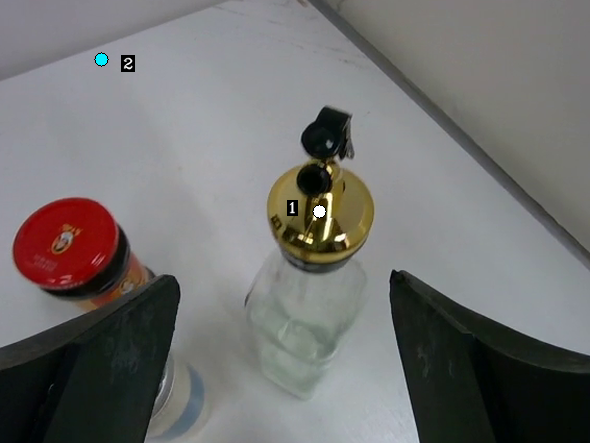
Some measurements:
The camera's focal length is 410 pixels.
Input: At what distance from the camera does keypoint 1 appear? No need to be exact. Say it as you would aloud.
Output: twelve centimetres
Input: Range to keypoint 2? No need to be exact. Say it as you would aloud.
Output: fifty-five centimetres
